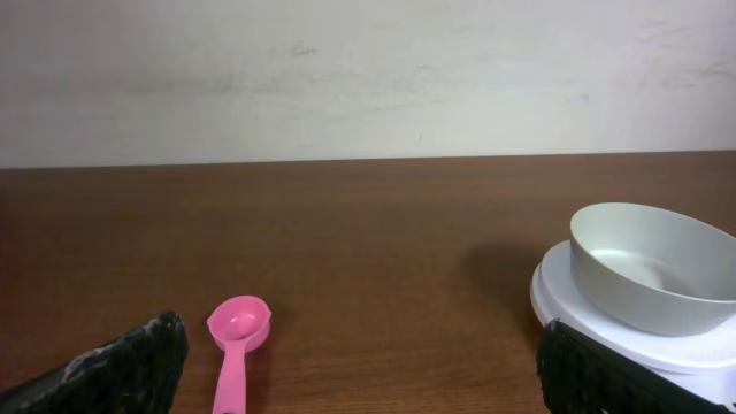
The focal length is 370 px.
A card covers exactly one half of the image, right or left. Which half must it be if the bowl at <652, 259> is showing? Left
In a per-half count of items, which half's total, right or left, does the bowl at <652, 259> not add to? Left
